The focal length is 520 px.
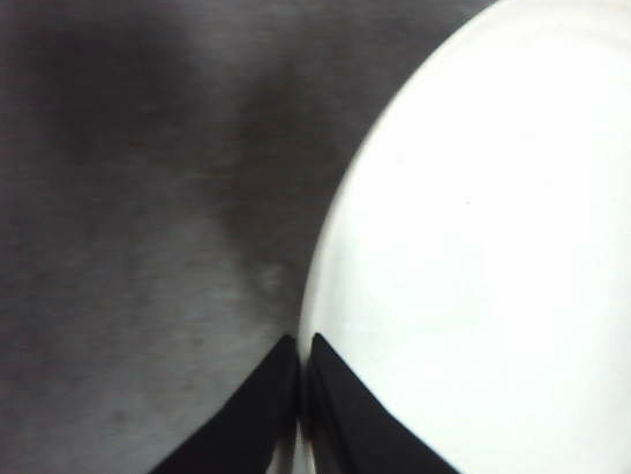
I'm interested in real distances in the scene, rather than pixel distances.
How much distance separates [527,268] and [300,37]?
17.5 cm

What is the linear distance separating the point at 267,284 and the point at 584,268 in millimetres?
135

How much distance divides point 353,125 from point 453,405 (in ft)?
0.538

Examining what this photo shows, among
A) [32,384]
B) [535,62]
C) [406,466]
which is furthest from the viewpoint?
[32,384]

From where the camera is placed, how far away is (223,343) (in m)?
0.239

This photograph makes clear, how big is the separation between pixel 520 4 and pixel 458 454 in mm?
120

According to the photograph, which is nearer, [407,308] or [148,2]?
[407,308]

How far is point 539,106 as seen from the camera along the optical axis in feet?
0.465

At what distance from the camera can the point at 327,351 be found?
0.112 m

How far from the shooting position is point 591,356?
182mm

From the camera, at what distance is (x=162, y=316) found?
23.2cm

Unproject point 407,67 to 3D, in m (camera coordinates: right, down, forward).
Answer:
(0.051, -0.093, 0.288)

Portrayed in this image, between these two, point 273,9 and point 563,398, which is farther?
point 273,9

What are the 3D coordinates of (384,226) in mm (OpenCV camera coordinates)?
(17, -3, 127)

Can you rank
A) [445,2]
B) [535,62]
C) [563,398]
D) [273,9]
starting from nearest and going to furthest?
[535,62]
[563,398]
[273,9]
[445,2]

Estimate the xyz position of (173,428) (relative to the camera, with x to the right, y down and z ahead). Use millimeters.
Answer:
(-61, 83, 229)

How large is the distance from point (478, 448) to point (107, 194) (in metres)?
0.177

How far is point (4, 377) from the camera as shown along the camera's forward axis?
0.210m

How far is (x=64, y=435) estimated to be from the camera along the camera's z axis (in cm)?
21.4

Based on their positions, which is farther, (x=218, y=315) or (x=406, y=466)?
(x=218, y=315)

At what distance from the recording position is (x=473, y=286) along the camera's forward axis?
0.144 meters

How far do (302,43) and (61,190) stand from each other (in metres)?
0.138

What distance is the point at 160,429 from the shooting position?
227 millimetres
